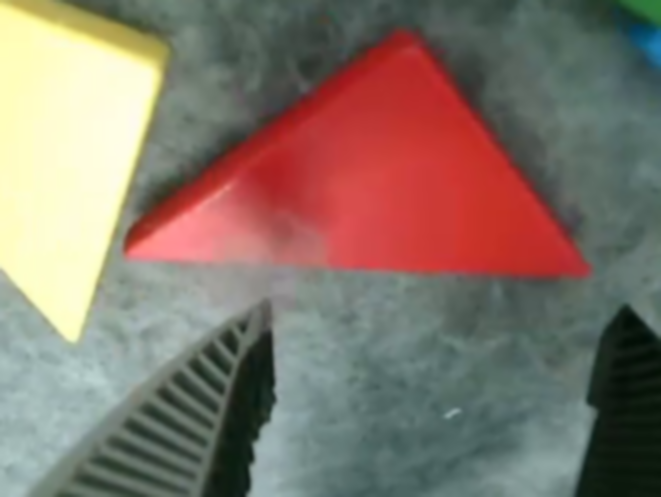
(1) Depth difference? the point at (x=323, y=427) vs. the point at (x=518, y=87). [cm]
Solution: I'd say 6.2 centimetres.
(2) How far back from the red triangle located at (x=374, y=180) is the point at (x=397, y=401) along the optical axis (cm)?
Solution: About 5.8 centimetres further away.
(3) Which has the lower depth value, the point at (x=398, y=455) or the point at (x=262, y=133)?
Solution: It's the point at (x=262, y=133).
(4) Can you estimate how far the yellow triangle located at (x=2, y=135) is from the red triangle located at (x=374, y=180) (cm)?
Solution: Best guess: 5.9 centimetres.
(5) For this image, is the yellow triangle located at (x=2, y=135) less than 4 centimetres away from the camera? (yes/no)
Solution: no
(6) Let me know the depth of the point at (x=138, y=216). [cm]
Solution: Approximately 13.3 centimetres.
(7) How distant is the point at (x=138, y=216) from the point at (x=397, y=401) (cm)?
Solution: My estimate is 8.2 centimetres.
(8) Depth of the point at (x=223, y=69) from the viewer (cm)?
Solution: The point at (x=223, y=69) sits about 11.3 centimetres away.
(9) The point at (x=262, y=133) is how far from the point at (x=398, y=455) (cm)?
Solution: It comes to 11.1 centimetres.
